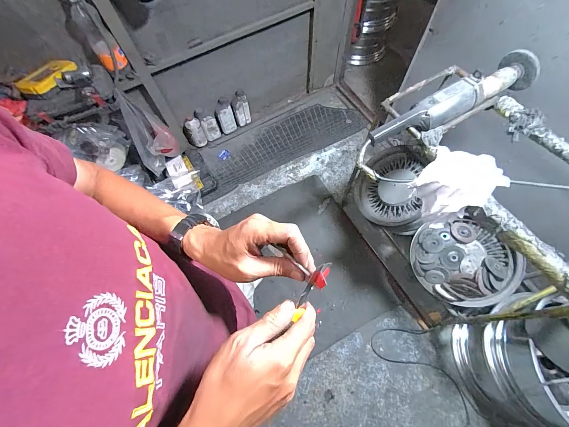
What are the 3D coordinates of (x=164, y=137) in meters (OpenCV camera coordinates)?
(-0.555, -0.354, 1.200)

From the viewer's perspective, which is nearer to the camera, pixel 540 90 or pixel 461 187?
pixel 461 187

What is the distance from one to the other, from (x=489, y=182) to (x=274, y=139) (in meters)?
1.159

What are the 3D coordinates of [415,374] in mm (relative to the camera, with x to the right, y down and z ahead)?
(533, 655, 1052)

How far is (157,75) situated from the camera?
3.724 feet

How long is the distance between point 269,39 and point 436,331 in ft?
5.117

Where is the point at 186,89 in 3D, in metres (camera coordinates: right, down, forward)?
(-0.472, -0.600, 1.253)

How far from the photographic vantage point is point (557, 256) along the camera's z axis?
1.860 ft

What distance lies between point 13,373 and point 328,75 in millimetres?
1799

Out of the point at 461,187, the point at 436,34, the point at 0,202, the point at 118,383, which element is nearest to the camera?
the point at 0,202

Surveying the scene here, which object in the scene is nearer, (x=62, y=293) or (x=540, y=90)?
(x=62, y=293)

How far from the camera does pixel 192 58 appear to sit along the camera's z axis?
1.158 metres

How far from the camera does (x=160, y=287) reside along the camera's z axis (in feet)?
0.951

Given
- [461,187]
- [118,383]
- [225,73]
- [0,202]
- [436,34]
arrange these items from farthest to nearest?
[225,73] > [436,34] > [461,187] > [118,383] > [0,202]

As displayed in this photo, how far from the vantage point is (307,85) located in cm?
161.1

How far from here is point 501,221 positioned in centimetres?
60.7

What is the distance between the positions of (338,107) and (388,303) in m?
1.177

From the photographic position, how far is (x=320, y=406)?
3.370ft

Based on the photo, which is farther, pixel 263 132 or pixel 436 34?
pixel 263 132

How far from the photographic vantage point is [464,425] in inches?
37.99

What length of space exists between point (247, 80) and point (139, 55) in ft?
1.806

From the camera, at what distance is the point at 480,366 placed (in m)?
1.003

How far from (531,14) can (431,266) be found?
2.757 feet
